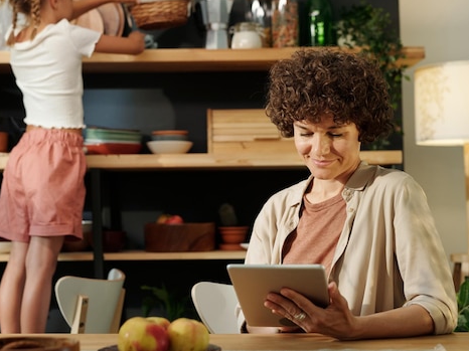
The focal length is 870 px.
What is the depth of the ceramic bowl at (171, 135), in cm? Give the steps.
Edge pixels: (151, 135), (187, 135)
Actual span ≈ 16.2 cm
Span in pixels = 187 − 151 = 36 px
Distance = focal length × actual span ÷ span in pixels = 870 × 16.2 ÷ 36 = 391.5 cm
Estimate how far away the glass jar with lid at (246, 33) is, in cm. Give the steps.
Edge pixels: (231, 41), (262, 41)
Actual span ≈ 14.0 cm
Span in pixels = 262 − 231 = 31 px
Distance = focal length × actual span ÷ span in pixels = 870 × 14.0 ÷ 31 = 392.9 cm
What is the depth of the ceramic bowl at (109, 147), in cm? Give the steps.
Edge pixels: (86, 148), (141, 147)
Actual span ≈ 23.7 cm
Span in pixels = √((141 − 86)² + (148 − 147)²) = 55 px
Distance = focal length × actual span ÷ span in pixels = 870 × 23.7 ÷ 55 = 374.9 cm
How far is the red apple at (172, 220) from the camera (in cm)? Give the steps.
Edge pixels: (164, 222), (183, 221)
Actual span ≈ 8.4 cm
Span in pixels = √((183 − 164)² + (222 − 221)²) = 19 px
Distance = focal length × actual span ÷ span in pixels = 870 × 8.4 ÷ 19 = 384.6 cm
